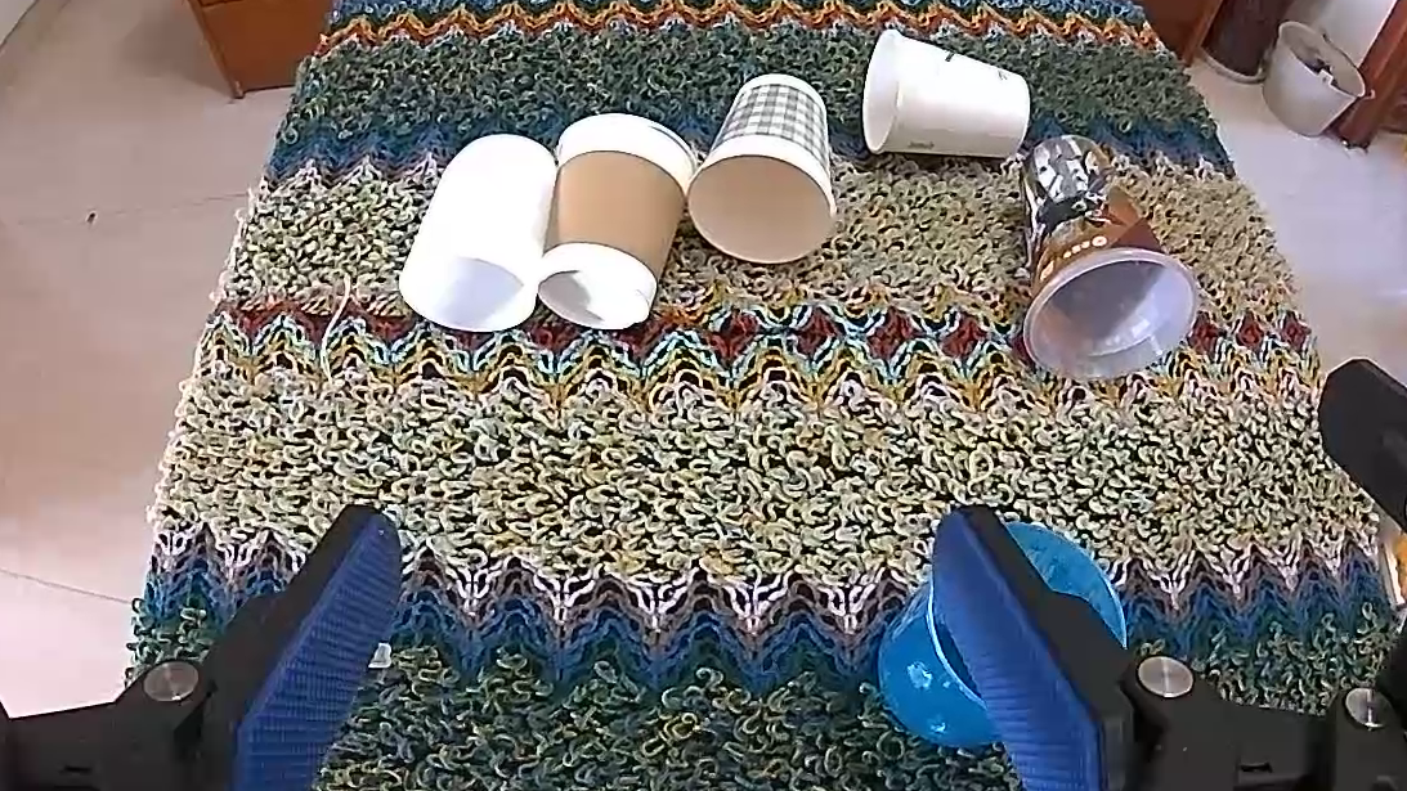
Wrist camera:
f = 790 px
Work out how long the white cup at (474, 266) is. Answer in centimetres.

approx. 9.9 cm

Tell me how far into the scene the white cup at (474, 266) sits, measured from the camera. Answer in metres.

approx. 0.360 m

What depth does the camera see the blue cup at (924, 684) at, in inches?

approx. 9.7 in

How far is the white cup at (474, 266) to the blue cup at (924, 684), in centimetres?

approx. 26.1 cm

